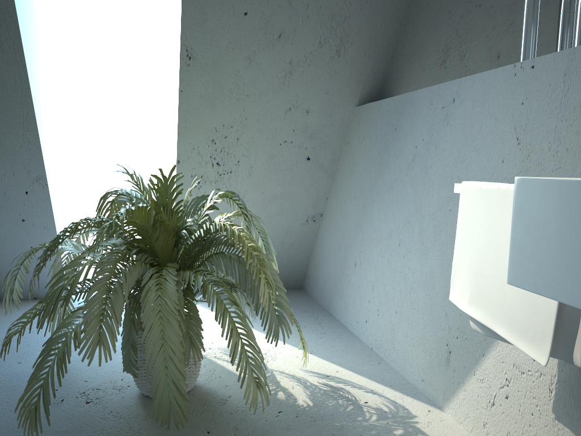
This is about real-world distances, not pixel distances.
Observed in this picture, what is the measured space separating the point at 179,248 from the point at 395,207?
3.19 feet

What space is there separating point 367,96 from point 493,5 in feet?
3.14

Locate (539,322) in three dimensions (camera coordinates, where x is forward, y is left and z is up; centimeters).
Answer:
(114, -56, -24)

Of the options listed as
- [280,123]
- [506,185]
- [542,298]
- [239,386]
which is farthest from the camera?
[280,123]

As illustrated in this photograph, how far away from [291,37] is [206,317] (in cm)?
163

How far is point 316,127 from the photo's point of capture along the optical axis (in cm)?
276

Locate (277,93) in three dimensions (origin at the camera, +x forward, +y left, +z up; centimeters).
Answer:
(257, 7, 63)

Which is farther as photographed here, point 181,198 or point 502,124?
point 181,198

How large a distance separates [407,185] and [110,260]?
1.24 metres

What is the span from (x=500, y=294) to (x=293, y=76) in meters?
1.63

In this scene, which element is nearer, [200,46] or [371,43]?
[200,46]

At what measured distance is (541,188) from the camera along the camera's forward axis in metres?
0.87

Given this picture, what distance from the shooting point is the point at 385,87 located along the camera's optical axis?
264cm

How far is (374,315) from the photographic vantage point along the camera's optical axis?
249cm

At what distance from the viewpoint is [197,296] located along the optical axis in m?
3.42

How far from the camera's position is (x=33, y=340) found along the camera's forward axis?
2.51 meters

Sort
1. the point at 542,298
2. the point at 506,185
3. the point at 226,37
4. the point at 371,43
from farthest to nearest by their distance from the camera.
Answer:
the point at 371,43, the point at 226,37, the point at 506,185, the point at 542,298

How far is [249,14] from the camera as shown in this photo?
227 cm

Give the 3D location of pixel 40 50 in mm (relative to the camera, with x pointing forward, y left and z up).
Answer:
(2498, 1244, 832)

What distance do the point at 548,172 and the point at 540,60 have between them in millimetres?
317

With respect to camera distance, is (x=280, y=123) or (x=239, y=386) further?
(x=280, y=123)

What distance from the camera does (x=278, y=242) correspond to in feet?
10.9

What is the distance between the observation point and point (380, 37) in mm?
2470
